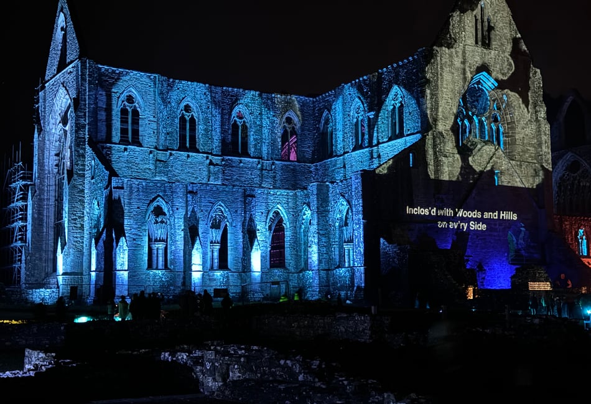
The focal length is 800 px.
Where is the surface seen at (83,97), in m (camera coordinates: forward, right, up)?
(41.66, -11.13, 5.47)

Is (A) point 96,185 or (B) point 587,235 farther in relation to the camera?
(B) point 587,235

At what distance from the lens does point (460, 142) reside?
42.8 m

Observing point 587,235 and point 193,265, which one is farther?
point 587,235

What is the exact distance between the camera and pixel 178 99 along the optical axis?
44.6 meters

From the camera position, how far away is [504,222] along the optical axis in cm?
4088

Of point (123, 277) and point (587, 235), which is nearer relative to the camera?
point (123, 277)

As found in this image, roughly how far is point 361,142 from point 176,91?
10796mm

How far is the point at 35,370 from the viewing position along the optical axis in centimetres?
1908

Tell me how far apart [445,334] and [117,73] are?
2811 cm

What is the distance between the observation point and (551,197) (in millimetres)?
43750

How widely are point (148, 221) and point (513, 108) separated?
2088 centimetres

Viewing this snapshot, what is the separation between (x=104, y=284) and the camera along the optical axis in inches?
1499

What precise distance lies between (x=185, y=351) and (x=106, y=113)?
2567 cm

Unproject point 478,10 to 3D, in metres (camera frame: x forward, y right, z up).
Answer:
(43.72, 10.04, 10.50)

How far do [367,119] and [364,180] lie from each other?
7997 millimetres

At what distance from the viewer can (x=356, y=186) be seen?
3781 cm

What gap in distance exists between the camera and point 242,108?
46656 millimetres

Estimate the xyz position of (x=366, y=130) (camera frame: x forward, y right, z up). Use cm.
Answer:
(4462, 400, 401)

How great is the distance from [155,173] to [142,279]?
6.40 m

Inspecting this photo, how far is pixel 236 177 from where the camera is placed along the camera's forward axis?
45875 millimetres
